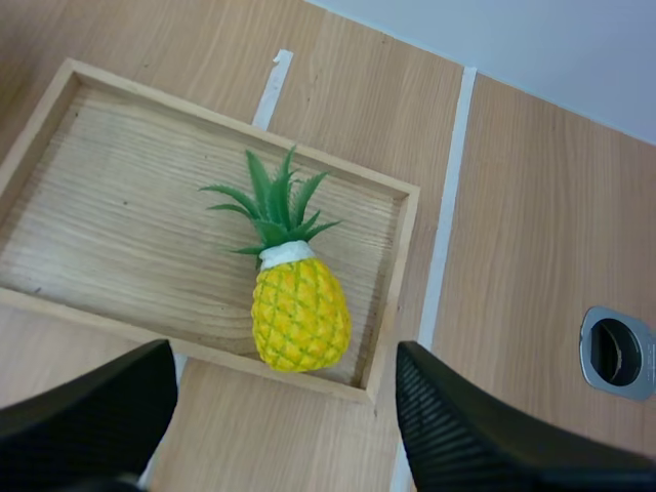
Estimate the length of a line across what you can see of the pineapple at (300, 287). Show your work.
Actual size ≈ 12.7 cm
Edge pixels: (254, 153), (328, 365)
Size in pixels = √((328 − 254)² + (365 − 153)²) = 225 px
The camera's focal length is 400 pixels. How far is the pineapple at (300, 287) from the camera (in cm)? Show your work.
Depth = focal length × actual size ÷ size in pixels = 400 × 12.7 ÷ 225 = 22.6 cm
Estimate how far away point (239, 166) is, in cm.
28.4
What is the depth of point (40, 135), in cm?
24.8
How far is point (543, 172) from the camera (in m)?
0.359
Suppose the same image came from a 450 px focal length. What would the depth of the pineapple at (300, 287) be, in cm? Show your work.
Depth = focal length × actual size ÷ size in pixels = 450 × 12.7 ÷ 225 = 25.4 cm
